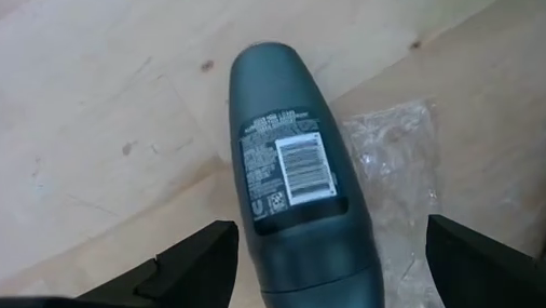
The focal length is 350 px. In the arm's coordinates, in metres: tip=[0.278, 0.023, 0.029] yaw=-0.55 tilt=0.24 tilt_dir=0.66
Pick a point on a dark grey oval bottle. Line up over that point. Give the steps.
Dark grey oval bottle: at (294, 188)
Going straight down, the gripper lands at: (330, 226)
Gap right in the image ≈ -0.011 m
Gap up in the image ≈ 0.012 m
Image right, in the arm's axes = (cos(yaw), sin(yaw)) = (cos(-0.55), sin(-0.55)) = (0.853, -0.523)
Image up, in the arm's axes = (-sin(yaw), cos(yaw)) = (0.523, 0.853)
Move = gap right × image right + gap up × image up = -0.011 × (0.853, -0.523) + 0.012 × (0.523, 0.853) = (-0.003, 0.016) m
Goal = tip + move = (0.278, 0.023) + (-0.003, 0.016) = (0.275, 0.039) m
Length of the move = √((-0.003)² + 0.016²) = 0.016 m
Lined up to begin with (within 0.02 m)? 0.016 < 0.02, so yes
